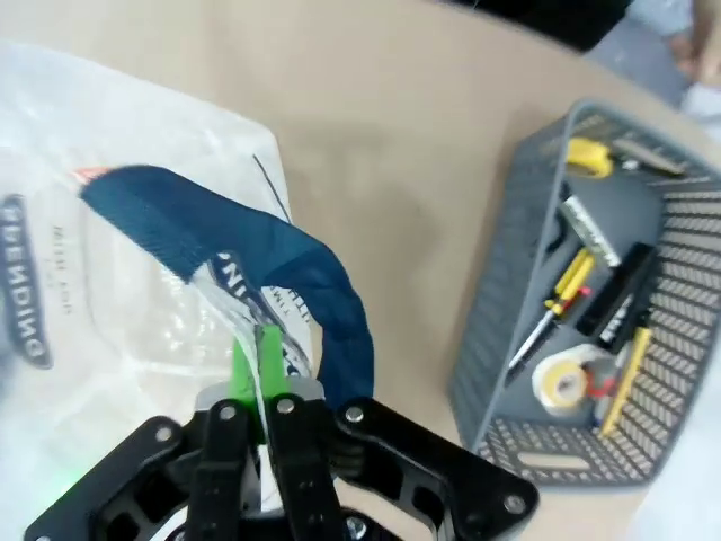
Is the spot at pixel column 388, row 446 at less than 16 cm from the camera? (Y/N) Y
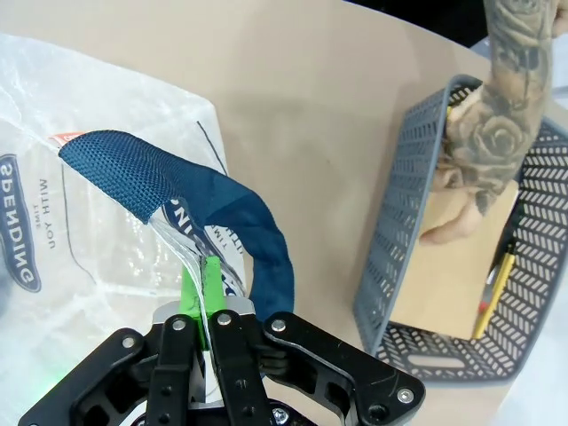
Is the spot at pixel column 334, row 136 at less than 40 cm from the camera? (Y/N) Y
